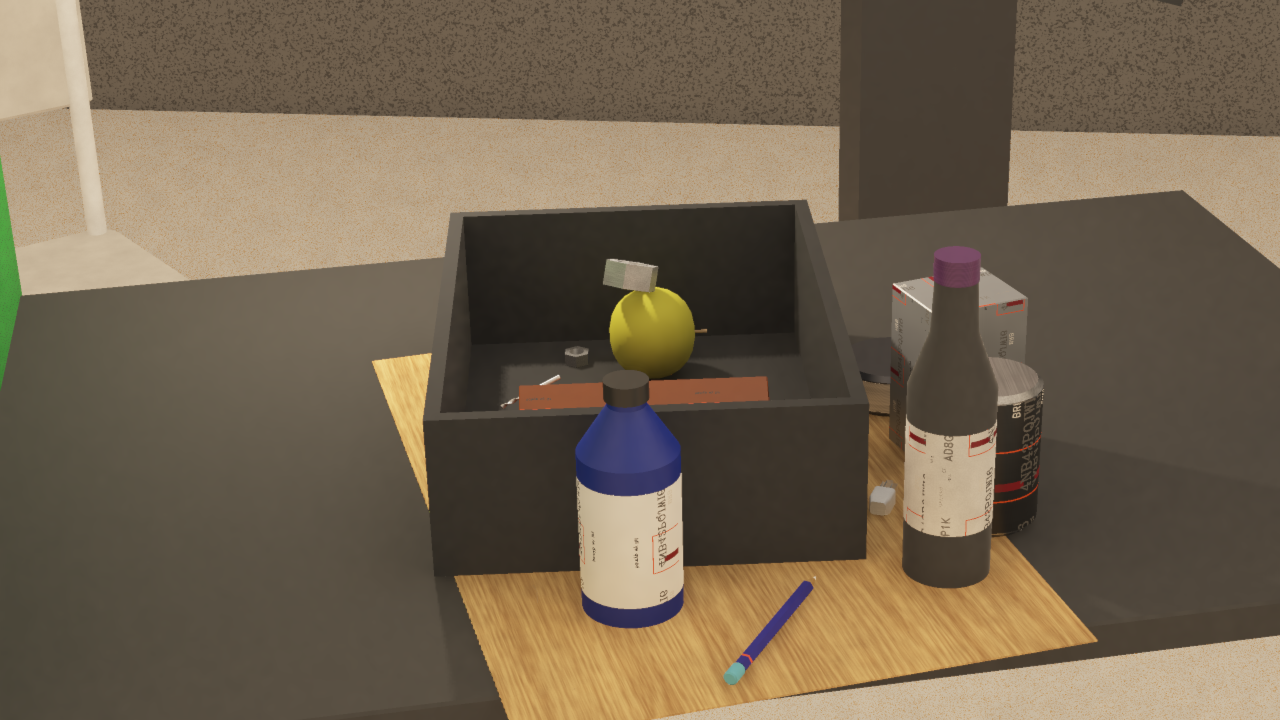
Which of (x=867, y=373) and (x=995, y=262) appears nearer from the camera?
(x=867, y=373)

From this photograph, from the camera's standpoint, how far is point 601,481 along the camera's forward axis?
1.371 m

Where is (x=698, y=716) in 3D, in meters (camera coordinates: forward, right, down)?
(2.751, 0.075, 0.459)

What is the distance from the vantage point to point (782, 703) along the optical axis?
2773 millimetres

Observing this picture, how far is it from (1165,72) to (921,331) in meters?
3.391

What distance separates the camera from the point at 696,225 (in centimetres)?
179.5

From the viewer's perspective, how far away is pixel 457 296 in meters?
1.672

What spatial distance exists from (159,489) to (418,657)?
0.328 m

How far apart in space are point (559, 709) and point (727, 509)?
0.211 meters

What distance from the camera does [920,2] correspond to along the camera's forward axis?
281.5 centimetres

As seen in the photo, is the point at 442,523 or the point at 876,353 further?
the point at 876,353

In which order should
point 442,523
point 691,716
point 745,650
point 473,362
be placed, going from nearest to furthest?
point 745,650 < point 442,523 < point 473,362 < point 691,716

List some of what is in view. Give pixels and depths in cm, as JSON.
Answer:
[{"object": "nut", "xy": [630, 275], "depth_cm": 170.6}]

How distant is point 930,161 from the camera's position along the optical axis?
2909 millimetres

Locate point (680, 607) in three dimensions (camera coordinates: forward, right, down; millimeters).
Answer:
(1430, 27, 166)

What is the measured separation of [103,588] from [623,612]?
368mm

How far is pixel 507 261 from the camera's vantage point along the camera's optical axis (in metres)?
1.803

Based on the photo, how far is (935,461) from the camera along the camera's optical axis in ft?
4.629
